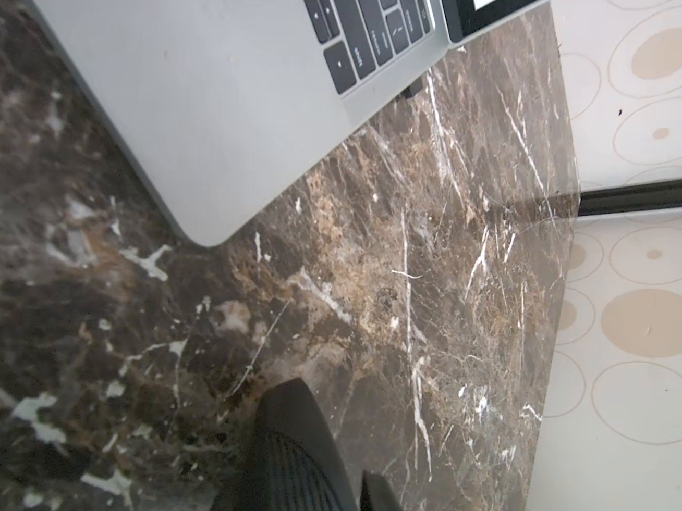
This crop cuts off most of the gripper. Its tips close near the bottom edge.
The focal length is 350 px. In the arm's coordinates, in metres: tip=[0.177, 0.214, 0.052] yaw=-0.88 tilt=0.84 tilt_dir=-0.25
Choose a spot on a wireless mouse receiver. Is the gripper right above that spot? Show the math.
Wireless mouse receiver: pixel (412, 89)
Spot straight below the gripper: (223, 442)
Gap right in the image ≈ 0.119 m
Gap up in the image ≈ 0.163 m
Image right, in the arm's axes = (cos(yaw), sin(yaw)) = (cos(-0.88), sin(-0.88)) = (0.637, -0.771)
Image up, in the arm's axes = (-sin(yaw), cos(yaw)) = (0.771, 0.637)
Move = gap right × image right + gap up × image up = 0.119 × (0.637, -0.771) + 0.163 × (0.771, 0.637) = (0.201, 0.012) m
Goal = tip + move = (0.177, 0.214) + (0.201, 0.012) = (0.378, 0.226) m
Length of the move = √(0.201² + 0.012²) = 0.201 m
Lined up (within 0.02 m)? 0.201 ≥ 0.02, so no
